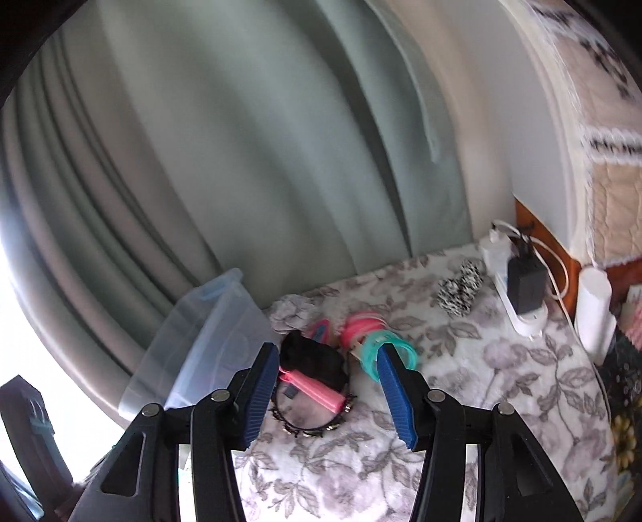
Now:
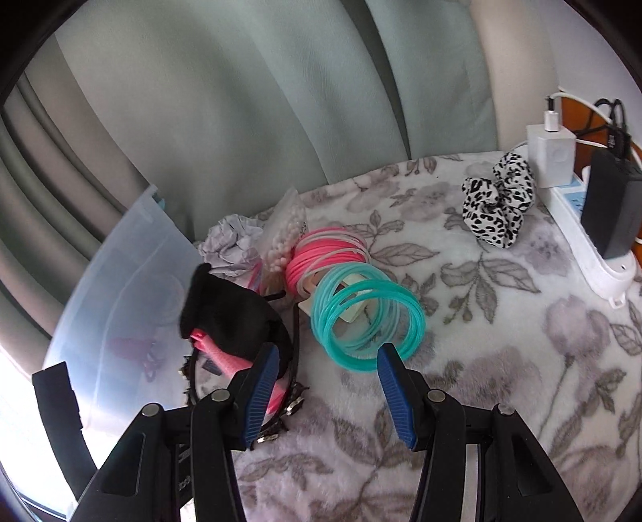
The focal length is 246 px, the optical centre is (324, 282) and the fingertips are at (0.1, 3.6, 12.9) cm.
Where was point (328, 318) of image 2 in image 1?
[370, 359]
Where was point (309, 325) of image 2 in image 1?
[357, 364]
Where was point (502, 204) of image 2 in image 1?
[462, 292]
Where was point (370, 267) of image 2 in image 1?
[388, 332]
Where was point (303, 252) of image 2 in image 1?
[353, 325]
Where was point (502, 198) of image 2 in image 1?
[461, 289]
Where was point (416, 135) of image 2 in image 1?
[415, 240]
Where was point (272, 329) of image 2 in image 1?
[341, 363]
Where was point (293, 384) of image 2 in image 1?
[348, 395]
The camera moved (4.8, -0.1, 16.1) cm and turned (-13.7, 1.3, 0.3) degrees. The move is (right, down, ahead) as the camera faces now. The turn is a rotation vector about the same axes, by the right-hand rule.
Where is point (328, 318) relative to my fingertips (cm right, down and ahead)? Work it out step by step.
In image 1: (370, 359)
Lens distortion: too large to triangulate
Depth ~ 13.7 cm
Right of the camera = (x - centre x) * depth / focal length = (328 - 324) * 13.7 / 246 = 0.2 cm
Down from the camera = (y - centre y) * depth / focal length = (318 - 282) * 13.7 / 246 = 2.0 cm
Offset = (right, down, depth) - fingertips = (0.2, 2.0, 13.7) - (0.1, 3.6, 12.9) = (0.1, -1.6, 0.8) cm
Between the fingers? maybe
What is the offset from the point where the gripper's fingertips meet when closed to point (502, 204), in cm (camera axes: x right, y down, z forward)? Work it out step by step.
In image 1: (462, 292)
Lens distortion: too large to triangulate
Depth ~ 14.8 cm
Right of the camera ~ 13.9 cm
Down from the camera ~ -6.1 cm
Offset = (right, down, depth) - fingertips = (13.9, -6.1, 14.8) - (0.1, 3.6, 12.9) = (13.8, -9.7, 1.9) cm
Between the fingers? no
